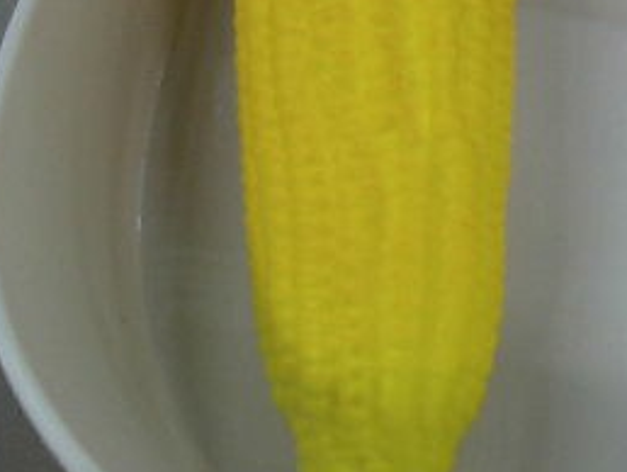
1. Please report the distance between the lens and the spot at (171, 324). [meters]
0.212 m
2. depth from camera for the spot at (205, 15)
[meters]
0.240 m
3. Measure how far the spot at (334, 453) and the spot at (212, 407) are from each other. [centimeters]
3.5 cm
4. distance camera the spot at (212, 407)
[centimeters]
20.5 cm
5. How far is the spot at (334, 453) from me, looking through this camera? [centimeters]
17.8 cm
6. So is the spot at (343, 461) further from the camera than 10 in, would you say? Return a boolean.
false
